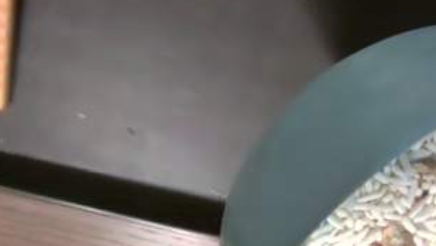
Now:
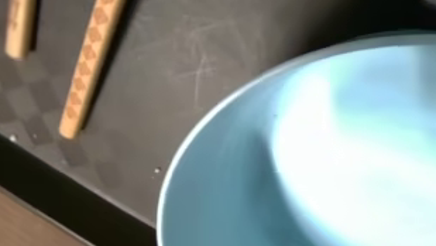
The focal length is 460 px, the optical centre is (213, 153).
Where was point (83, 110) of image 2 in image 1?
[7, 80]
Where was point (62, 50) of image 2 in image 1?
out of view
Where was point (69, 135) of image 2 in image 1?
out of view
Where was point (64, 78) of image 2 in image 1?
out of view
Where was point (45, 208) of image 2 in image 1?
out of view
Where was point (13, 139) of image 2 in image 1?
out of view
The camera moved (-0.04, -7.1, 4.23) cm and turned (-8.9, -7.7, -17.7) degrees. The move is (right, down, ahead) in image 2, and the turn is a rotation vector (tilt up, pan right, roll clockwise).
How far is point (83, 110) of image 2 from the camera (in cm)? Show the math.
In image 1: (7, 80)
Lens distortion: small
Without the rotation = (7, 80) rotated by (8.9, 7.7, 17.7) degrees = (111, -40)
Disparity in y = -40 - 110 = -150 px
Pixels from centre = -40 - 153 = -193 px
Depth = (focal length * move down - pixels from centre * move ahead) / disparity = (460 * (-7.1) - (-193) * 4.23) / (-150) = (-3266 - (-816.39)) / (-150) = -2449.61 / (-150) = 16.3 cm
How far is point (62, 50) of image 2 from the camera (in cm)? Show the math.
In image 1: out of view, so can't triangulate
Estimated depth: about 15.9 cm
